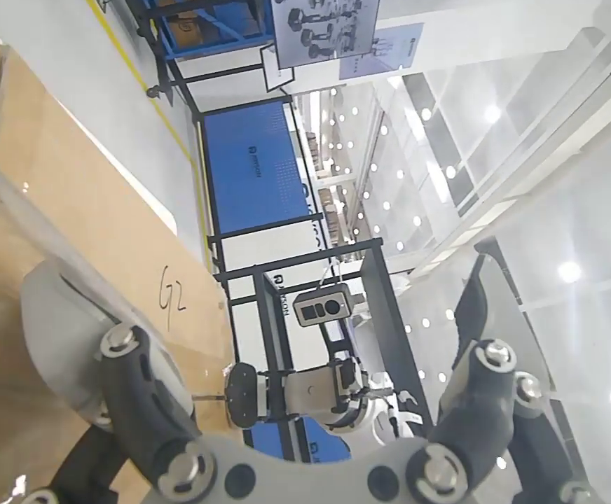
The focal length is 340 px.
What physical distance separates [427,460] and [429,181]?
564.7cm

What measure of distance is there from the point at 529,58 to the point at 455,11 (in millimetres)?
1615

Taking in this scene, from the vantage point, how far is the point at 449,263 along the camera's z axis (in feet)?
18.382

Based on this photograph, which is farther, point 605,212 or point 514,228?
point 514,228

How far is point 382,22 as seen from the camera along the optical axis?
309.5 cm

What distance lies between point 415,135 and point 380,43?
2122mm

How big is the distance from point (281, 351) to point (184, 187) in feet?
7.530

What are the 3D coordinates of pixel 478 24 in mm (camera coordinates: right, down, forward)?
(1797, -2374, 3296)

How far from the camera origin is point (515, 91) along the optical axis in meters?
4.362

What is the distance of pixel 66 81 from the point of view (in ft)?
4.944

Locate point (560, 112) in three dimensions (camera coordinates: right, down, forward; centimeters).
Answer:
(322.7, -176.5, 399.1)

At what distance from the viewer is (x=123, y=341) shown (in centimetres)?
8.2

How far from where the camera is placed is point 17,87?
0.117 meters

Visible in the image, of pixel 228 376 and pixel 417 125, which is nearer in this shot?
pixel 228 376

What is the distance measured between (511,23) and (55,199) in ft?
15.203

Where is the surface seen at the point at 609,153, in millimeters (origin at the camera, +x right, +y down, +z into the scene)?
(3707, -1199, 3807)

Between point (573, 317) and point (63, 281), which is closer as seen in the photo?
point (63, 281)

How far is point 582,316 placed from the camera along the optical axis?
403.1 centimetres

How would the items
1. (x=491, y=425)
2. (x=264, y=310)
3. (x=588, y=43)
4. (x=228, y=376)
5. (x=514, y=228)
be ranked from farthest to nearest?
(x=514, y=228), (x=588, y=43), (x=264, y=310), (x=228, y=376), (x=491, y=425)

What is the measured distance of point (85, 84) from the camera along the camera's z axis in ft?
5.435

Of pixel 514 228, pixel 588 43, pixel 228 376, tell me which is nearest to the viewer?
pixel 228 376

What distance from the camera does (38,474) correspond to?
0.311ft

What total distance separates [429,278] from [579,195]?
261.0 centimetres
